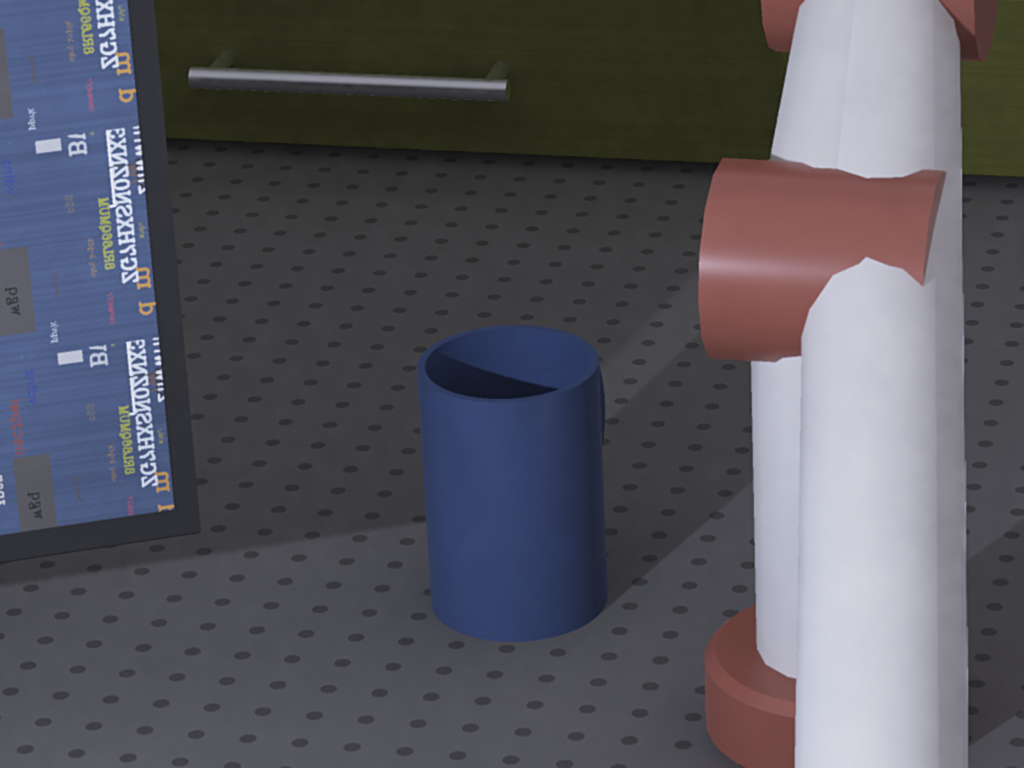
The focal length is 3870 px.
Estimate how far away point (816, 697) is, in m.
1.237
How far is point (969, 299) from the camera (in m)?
1.779
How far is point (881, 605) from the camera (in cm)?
124.3
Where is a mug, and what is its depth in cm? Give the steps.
Position in the image: (514, 481)
Endpoints: (507, 325), (526, 640)
Span in the image = √((526 - 507)² + (640 - 325)²) = 316 px
Actual span ≈ 12.5 cm
Depth = focal length × actual span / span in the image = 3870 × 12.5 / 316 = 153.1 cm
